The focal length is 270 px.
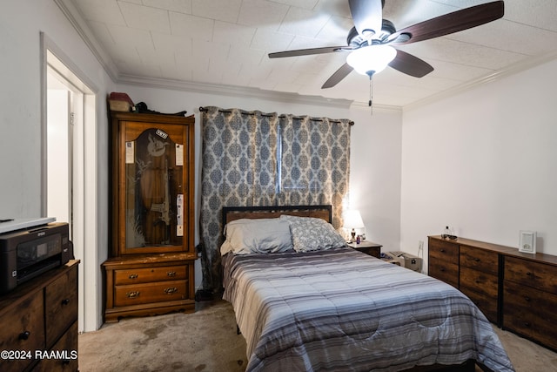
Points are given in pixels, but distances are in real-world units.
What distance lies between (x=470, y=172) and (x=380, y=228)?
4.85 feet

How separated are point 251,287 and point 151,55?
2341 millimetres

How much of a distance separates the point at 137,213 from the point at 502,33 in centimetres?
373

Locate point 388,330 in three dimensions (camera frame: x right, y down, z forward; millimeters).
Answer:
(660, 867, 1625)

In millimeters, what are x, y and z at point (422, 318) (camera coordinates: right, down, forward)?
(907, 833, 1705)

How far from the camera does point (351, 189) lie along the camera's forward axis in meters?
4.12

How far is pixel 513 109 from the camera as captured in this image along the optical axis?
285cm

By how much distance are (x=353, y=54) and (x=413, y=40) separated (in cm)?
39

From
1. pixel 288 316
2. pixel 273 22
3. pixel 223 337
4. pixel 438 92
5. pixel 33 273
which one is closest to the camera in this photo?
pixel 33 273

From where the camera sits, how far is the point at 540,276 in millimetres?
2312

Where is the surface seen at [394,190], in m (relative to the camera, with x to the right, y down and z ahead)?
(1.87, 0.07, 4.36)

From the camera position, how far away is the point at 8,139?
1247 mm

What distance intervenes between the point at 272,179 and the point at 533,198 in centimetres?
279

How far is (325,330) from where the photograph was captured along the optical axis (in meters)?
1.54

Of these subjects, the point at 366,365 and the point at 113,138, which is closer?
the point at 366,365

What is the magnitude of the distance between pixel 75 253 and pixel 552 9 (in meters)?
4.17

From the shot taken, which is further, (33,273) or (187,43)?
(187,43)

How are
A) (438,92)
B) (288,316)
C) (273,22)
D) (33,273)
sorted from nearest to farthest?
(33,273) < (288,316) < (273,22) < (438,92)

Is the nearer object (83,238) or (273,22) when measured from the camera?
(273,22)

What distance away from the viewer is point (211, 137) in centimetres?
340

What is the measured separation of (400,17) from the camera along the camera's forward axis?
6.48 ft

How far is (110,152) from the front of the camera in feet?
9.38

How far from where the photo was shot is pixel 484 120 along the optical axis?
3131 millimetres
